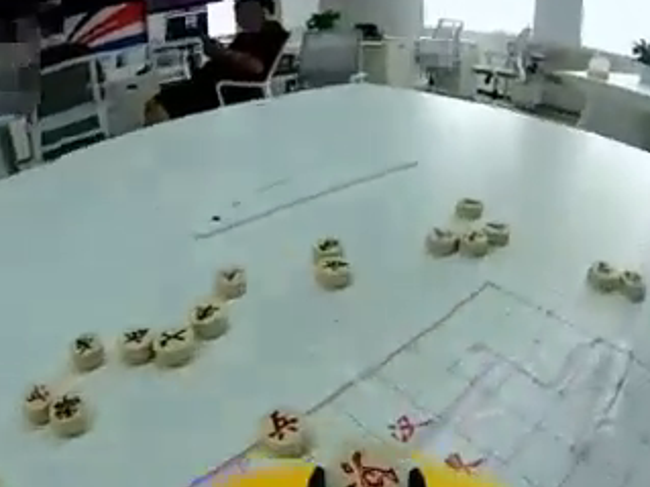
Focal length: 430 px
Prompt: What's the spatial distance between the chessboard sheet at (567,428) and the large white table at (78,235)? Give it in mm. Digits only.
Response: 482

Prompt: Is it the large white table at (78,235) or the chessboard sheet at (567,428) that's closer to the camera?
Response: chessboard sheet

Prompt: Is it the case that the spot at (591,233) is closer to the camera than the spot at (410,39)? (yes/no)
Response: yes

Prompt: Please report the distance between the lens and the spot at (74,174). Give it in mm. Digits only.
Response: 636

Prompt: Please tell me the depth of the spot at (159,347) as seen from the camera. Give it in mm. Digits only.
Response: 246

